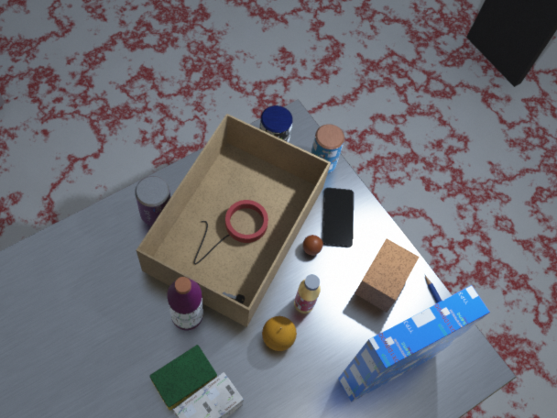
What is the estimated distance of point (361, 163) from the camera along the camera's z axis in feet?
8.235

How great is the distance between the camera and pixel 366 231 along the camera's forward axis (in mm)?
1532

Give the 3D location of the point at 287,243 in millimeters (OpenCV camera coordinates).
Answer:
(18, 71, 1388)

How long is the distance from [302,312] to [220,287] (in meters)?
0.185

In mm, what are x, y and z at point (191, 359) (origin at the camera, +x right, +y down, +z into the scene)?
(-175, 301, 1333)

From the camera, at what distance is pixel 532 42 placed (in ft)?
8.259

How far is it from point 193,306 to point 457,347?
0.570 m

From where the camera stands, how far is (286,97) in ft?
8.574

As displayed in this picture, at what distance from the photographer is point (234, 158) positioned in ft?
5.196

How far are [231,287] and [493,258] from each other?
127.2cm

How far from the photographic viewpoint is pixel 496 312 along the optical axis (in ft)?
7.545

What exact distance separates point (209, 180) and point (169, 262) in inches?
8.75

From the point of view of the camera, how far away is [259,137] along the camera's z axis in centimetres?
151.0

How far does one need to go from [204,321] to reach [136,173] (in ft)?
3.708

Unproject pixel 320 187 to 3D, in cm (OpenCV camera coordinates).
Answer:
(9.3, -4.8, 149.7)

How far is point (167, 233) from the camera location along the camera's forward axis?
1.478 metres

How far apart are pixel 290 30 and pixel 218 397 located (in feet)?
6.084

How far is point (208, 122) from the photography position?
8.317 ft
